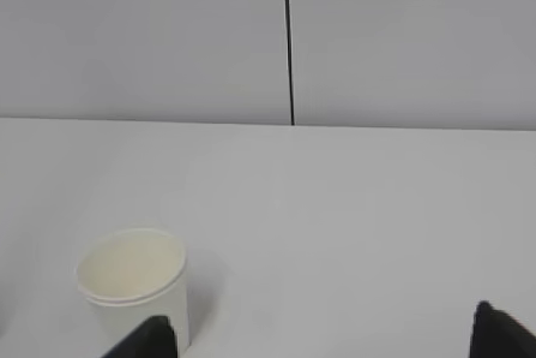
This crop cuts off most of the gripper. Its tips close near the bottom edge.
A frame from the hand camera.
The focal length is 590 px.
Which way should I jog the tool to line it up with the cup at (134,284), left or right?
left
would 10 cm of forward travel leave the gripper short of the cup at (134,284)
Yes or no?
yes
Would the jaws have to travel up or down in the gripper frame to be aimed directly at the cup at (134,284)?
down
